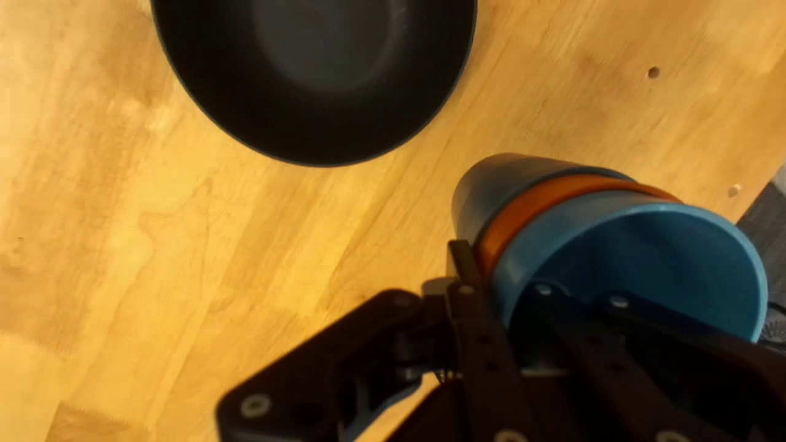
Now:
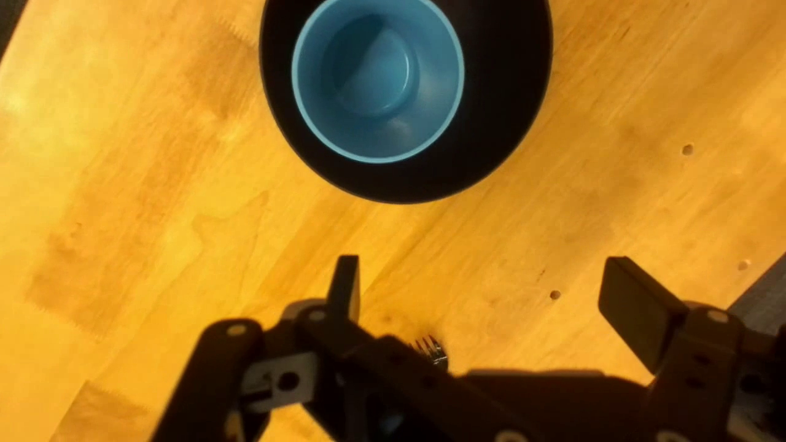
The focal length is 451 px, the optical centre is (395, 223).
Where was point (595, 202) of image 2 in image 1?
[563, 143]
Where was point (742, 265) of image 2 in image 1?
[732, 191]
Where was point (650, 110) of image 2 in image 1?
[606, 34]
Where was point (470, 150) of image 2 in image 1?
[413, 100]
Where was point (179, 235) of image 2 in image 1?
[127, 236]
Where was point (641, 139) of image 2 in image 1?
[601, 67]
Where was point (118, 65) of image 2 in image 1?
[27, 63]
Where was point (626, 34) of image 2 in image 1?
out of view
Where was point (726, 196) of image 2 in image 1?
[703, 117]
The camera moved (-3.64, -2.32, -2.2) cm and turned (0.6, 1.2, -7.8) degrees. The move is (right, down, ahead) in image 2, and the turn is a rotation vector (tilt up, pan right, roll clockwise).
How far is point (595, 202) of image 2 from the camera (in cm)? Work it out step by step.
Match in image 1: (563, 143)
Lens distortion: small
With the camera's turn undone = (563, 143) rotated by (-0.6, -1.2, 7.8) degrees = (561, 171)
Parallax in x = 561 - 595 = -34 px
Pixels from centre = 561 - 395 = 166 px
Depth = (focal length * move right - pixels from centre * move ahead) / parallax = (451 * (-3.64) - 166 * (-2.2)) / (-34) = (-1641.64 - (-365.2)) / (-34) = -1276.44 / (-34) = 37.5 cm
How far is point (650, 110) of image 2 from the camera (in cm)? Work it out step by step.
Match in image 1: (606, 34)
Lens distortion: small
With the camera's turn undone = (606, 34) rotated by (-0.6, -1.2, 7.8) degrees = (617, 71)
Parallax in y = 71 - 110 = -39 px
Pixels from centre = 71 - 223 = -152 px
Depth = (focal length * move down - pixels from centre * move ahead) / parallax = (451 * (-2.32) - (-152) * (-2.2)) / (-39) = (-1046.32 - 334.4) / (-39) = -1380.72 / (-39) = 35.4 cm
